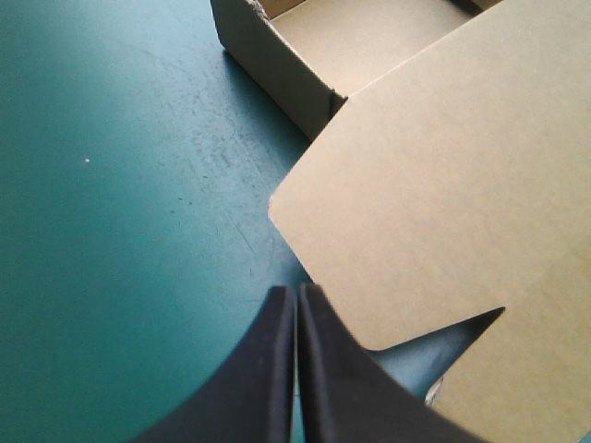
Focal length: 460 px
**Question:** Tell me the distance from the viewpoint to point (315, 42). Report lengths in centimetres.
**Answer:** about 49.0 centimetres

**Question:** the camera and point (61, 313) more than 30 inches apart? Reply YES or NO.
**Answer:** NO

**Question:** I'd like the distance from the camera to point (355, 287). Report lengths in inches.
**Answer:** about 12.1 inches

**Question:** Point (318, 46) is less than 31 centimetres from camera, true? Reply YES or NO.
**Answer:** NO

